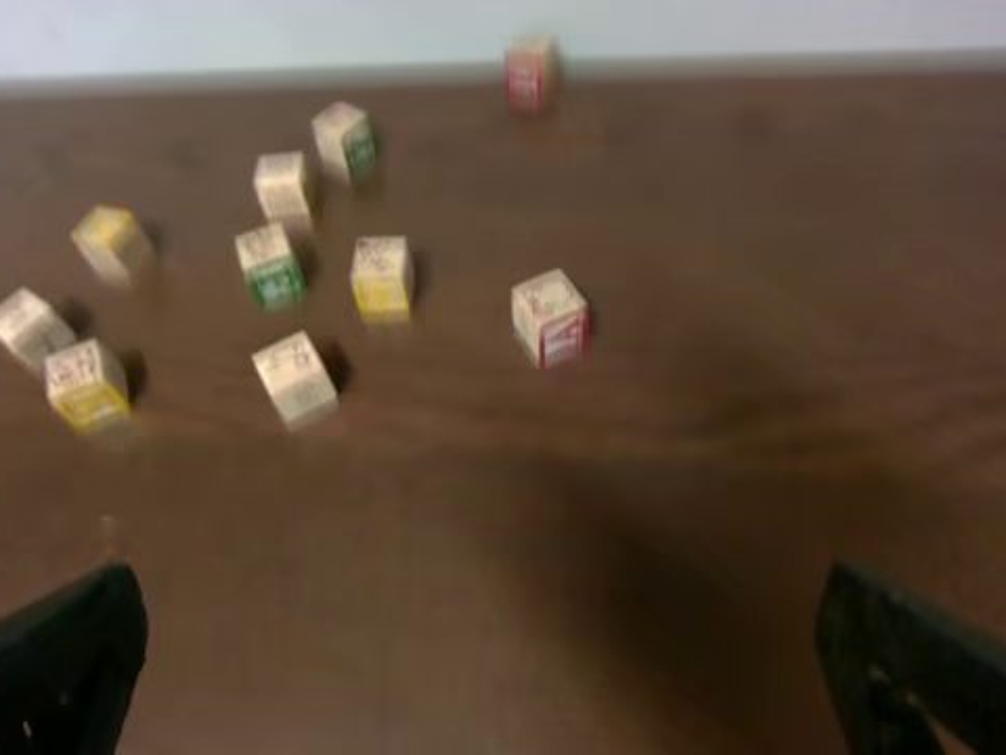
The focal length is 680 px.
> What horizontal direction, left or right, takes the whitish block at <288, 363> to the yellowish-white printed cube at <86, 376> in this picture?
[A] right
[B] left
B
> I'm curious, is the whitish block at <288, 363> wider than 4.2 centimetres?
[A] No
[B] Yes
A
